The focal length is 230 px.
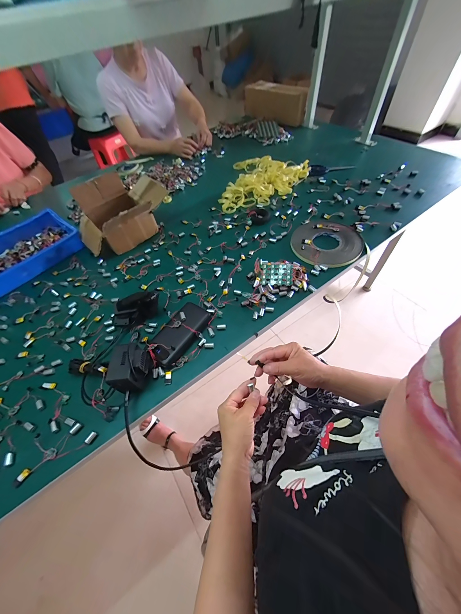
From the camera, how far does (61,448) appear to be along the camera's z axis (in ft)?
1.34

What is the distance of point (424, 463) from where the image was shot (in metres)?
0.07

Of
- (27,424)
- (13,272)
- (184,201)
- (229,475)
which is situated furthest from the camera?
(184,201)

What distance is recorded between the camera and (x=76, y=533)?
2.749 ft

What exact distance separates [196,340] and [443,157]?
47.13 inches

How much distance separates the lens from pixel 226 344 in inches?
19.95

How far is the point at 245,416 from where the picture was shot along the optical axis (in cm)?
35.0

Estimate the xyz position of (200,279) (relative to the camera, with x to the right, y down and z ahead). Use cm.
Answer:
(-8.0, -7.3, 60.5)

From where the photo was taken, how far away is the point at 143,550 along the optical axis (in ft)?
2.92

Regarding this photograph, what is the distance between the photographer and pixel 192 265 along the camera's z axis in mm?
644

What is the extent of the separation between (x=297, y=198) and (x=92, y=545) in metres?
1.47

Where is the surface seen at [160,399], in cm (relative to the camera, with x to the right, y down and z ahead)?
(-14.0, 18.3, 45.1)

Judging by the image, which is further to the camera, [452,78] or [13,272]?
[452,78]

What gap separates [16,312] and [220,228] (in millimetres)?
616

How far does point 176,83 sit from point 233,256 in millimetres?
1063

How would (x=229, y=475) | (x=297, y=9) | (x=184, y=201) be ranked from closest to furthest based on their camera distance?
(x=229, y=475) < (x=297, y=9) < (x=184, y=201)

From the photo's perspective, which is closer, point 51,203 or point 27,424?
point 27,424

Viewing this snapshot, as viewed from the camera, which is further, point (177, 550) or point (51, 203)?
point (51, 203)

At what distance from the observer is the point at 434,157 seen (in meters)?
0.90

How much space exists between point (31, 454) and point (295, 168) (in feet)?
3.55

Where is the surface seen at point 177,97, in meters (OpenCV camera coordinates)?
(-0.263, -1.044, 1.132)

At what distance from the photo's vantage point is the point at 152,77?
1.04 meters

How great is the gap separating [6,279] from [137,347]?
0.53 m
